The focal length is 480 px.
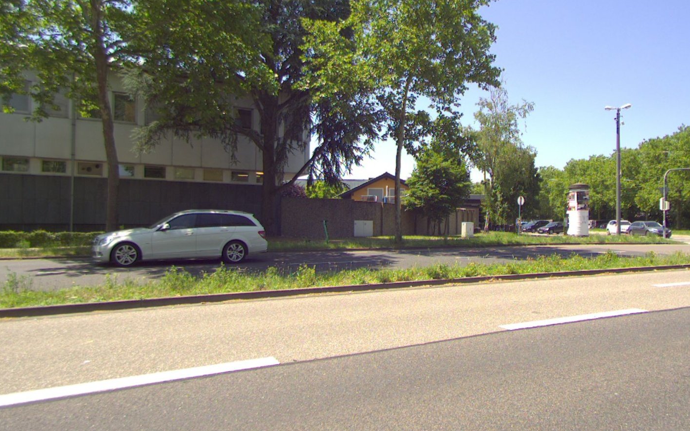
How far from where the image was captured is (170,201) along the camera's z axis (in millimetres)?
26541

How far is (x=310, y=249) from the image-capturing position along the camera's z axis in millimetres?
17671

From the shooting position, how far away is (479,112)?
142 ft

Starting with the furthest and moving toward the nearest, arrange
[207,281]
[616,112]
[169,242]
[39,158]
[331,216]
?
[616,112] → [331,216] → [39,158] → [169,242] → [207,281]

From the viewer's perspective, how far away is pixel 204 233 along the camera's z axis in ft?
44.1

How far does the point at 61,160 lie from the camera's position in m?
25.9

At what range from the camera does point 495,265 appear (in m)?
11.2

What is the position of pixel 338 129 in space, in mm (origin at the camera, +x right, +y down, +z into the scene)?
(-317, -4171, 24366)

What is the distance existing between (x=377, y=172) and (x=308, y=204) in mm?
34838

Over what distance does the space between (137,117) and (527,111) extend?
31.1m

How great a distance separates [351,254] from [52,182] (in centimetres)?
1674

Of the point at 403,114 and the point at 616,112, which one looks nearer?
the point at 403,114

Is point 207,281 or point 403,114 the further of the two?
point 403,114

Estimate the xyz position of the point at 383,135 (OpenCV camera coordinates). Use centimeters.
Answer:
(179, -349, 2180)

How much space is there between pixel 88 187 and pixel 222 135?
7.10 metres

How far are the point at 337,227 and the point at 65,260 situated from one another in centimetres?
1923

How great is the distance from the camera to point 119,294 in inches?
308

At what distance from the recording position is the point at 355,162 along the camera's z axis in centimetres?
2674

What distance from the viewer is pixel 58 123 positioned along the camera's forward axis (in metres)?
23.8

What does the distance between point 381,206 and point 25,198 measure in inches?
818

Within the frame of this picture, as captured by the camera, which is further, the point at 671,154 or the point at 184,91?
the point at 671,154

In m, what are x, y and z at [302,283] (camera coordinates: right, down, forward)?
(-0.75, 1.18, 8.77)

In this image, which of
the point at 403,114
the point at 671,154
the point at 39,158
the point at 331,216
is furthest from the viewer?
the point at 671,154
